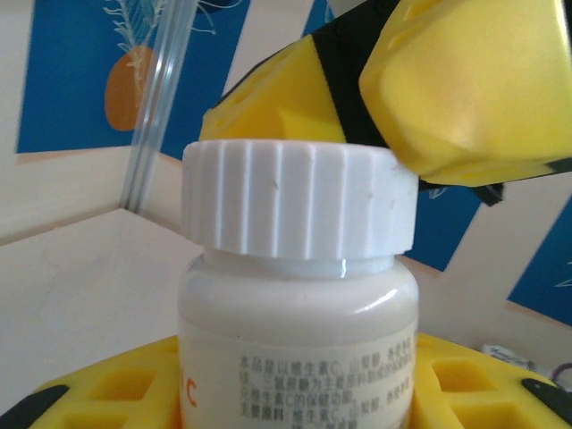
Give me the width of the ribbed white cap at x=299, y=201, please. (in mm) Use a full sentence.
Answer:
To fit around the ribbed white cap at x=299, y=201, the fingers should spread 17 millimetres.
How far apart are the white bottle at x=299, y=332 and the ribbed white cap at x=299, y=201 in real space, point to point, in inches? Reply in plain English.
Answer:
Straight-line distance, the white bottle at x=299, y=332 to the ribbed white cap at x=299, y=201: 0.7 inches.
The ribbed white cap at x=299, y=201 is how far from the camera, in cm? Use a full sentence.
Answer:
The ribbed white cap at x=299, y=201 sits 4.9 centimetres from the camera.
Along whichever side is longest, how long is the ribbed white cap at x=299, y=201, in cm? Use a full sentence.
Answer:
Measured end to end, the ribbed white cap at x=299, y=201 is approximately 3.9 centimetres.
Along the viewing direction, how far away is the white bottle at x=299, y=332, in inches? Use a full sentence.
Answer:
The camera sees the white bottle at x=299, y=332 at a depth of 1.9 inches.
